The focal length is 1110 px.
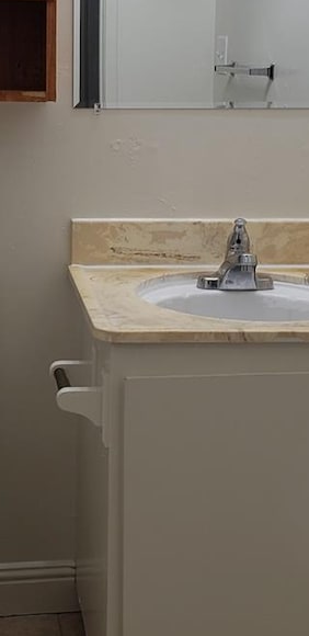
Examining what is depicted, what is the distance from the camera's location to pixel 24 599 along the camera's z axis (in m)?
2.51

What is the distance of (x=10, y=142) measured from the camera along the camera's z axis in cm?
227

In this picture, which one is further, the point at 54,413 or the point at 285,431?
the point at 54,413

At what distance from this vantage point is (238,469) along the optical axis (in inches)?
74.5

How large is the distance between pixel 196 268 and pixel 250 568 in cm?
66

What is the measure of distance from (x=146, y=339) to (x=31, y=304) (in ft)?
2.06

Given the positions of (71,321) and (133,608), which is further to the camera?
(71,321)

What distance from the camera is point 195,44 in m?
2.24

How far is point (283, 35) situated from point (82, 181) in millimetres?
518

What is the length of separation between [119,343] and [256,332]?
0.74ft

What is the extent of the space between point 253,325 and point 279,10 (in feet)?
2.51

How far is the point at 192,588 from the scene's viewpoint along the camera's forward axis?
1.93 meters

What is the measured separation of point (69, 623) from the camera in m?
2.47

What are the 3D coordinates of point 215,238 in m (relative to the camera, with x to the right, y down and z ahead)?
(0.13, -0.17, 2.36)

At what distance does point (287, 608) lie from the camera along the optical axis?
1967 mm

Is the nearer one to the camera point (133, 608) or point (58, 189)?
point (133, 608)

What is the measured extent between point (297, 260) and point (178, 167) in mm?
328

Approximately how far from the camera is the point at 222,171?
7.70 feet

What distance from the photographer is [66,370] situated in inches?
92.6

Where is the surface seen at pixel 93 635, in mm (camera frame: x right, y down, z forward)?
(-116, 592, 2160)

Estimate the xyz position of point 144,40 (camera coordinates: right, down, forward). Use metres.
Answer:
(-0.02, -0.57, 2.22)
